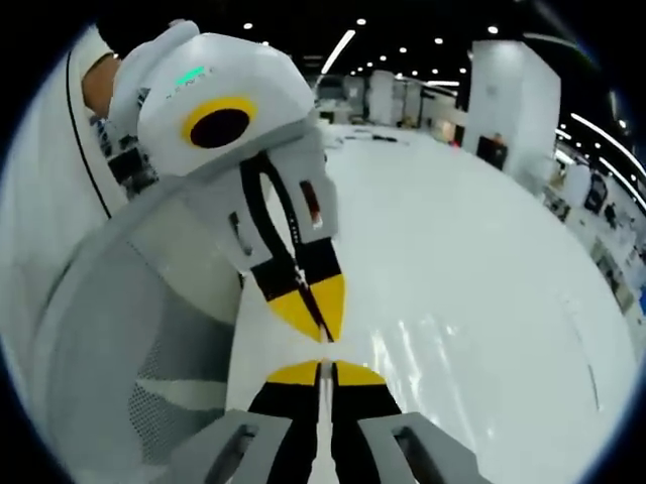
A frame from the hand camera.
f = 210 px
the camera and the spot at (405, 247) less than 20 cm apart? No.
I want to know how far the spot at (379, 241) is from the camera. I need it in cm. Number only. 33.1
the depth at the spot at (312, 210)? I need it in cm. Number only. 11.3
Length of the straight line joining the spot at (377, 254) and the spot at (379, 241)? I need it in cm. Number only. 3.1
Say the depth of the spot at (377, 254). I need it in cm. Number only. 31.0
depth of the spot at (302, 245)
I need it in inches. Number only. 4.7
